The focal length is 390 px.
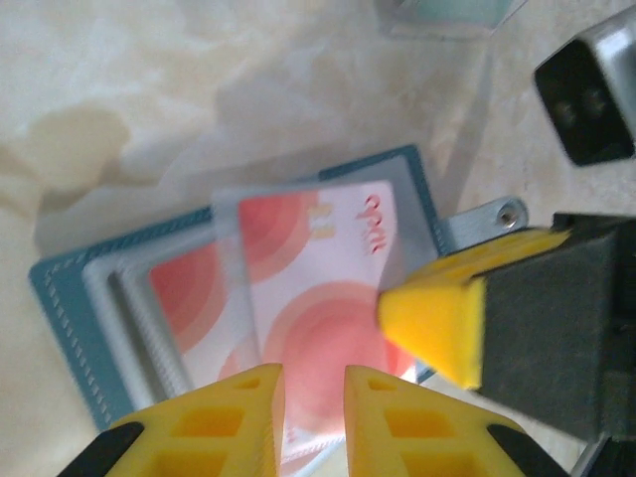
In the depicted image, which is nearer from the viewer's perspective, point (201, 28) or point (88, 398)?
point (88, 398)

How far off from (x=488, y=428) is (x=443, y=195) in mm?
165

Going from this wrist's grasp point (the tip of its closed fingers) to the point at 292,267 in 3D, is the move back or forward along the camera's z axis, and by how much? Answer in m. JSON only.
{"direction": "forward", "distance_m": 0.035}

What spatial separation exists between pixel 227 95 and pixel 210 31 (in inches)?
0.90

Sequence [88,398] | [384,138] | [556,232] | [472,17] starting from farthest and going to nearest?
1. [472,17]
2. [384,138]
3. [556,232]
4. [88,398]

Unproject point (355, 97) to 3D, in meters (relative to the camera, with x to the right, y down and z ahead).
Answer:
(0.020, -0.065, 0.177)

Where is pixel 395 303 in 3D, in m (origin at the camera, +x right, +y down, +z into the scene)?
(0.028, 0.021, 0.132)

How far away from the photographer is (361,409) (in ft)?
0.226

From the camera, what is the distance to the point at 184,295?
115mm

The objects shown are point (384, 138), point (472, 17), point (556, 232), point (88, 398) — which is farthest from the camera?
point (472, 17)

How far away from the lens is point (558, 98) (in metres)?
0.140

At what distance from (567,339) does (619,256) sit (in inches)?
1.06

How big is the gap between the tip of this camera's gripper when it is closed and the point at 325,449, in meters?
0.062

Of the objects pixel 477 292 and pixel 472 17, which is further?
pixel 472 17

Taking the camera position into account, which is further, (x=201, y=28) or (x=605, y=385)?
(x=201, y=28)

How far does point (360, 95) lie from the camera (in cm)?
17.8

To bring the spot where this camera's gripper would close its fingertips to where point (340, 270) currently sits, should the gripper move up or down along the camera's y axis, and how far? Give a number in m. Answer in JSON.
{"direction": "up", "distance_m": 0.024}

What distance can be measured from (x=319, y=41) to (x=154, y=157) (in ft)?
0.294

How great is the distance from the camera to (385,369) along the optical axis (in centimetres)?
14.0

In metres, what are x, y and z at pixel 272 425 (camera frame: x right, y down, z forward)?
(-0.007, 0.033, 0.070)

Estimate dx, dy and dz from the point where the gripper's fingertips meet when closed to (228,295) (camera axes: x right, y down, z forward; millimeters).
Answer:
(-27, -17, 29)

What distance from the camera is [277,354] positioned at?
0.128 metres

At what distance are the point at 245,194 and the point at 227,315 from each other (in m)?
0.039

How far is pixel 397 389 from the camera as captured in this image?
0.252 feet

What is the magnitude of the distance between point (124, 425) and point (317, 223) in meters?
0.084

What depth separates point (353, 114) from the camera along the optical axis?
0.575ft

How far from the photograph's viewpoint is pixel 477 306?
0.359 ft
